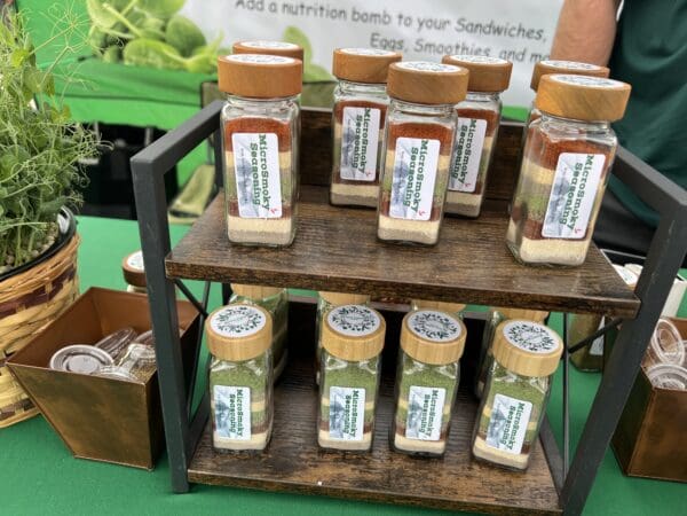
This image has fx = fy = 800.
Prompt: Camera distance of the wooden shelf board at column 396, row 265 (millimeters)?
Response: approximately 488 mm

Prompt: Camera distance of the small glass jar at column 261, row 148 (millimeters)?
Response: approximately 475 mm

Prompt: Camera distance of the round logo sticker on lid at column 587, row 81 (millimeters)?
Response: approximately 463 mm

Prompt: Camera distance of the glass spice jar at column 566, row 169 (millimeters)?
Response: approximately 466 mm

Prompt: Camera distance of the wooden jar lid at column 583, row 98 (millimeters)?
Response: approximately 444 mm

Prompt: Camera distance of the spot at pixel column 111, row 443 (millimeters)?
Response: approximately 563 mm

